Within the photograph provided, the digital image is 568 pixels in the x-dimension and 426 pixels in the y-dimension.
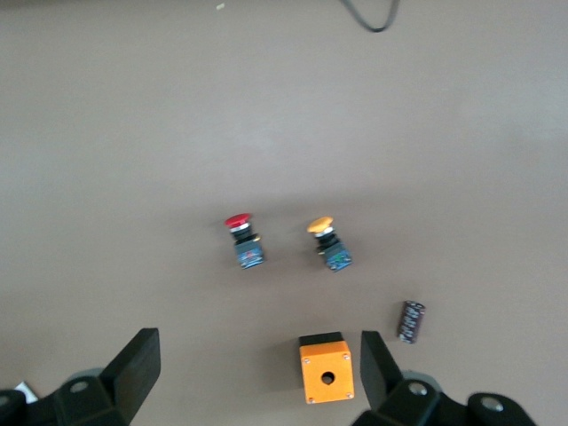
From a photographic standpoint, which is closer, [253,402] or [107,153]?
[107,153]

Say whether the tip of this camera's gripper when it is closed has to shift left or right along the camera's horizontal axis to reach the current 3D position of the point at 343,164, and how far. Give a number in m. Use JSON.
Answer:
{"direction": "right", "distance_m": 0.098}

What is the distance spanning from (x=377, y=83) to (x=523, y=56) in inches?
8.76

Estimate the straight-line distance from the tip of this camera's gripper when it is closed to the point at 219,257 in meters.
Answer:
0.39

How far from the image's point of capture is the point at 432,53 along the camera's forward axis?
0.50 metres

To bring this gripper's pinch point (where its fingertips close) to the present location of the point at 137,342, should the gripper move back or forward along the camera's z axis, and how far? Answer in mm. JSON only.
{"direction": "back", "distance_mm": 29}

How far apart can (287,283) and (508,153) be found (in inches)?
15.79

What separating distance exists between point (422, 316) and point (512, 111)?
345mm

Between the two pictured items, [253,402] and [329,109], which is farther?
[253,402]

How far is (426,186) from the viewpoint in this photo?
0.53 metres

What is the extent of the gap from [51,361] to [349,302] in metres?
0.49

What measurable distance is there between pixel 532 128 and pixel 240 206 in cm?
46.5

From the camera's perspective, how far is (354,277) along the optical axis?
1.801 feet

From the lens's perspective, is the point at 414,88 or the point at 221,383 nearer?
the point at 414,88

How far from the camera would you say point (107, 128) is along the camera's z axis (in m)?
0.51

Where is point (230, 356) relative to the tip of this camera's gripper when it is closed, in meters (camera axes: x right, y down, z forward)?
(-0.081, 0.173, 0.398)

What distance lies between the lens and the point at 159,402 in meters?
0.57

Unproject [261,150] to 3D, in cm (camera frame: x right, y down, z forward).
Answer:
(-3.7, -9.6, 51.7)

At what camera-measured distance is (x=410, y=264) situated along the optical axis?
0.55 m

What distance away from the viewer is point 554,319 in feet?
1.86

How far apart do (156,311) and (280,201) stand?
0.869ft

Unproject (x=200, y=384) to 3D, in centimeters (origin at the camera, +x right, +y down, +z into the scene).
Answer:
(-14.3, 28.3, 56.7)

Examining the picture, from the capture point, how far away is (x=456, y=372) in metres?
0.58

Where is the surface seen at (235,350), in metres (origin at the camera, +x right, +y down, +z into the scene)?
(-0.083, 0.222, 0.560)

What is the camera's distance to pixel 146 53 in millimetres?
492
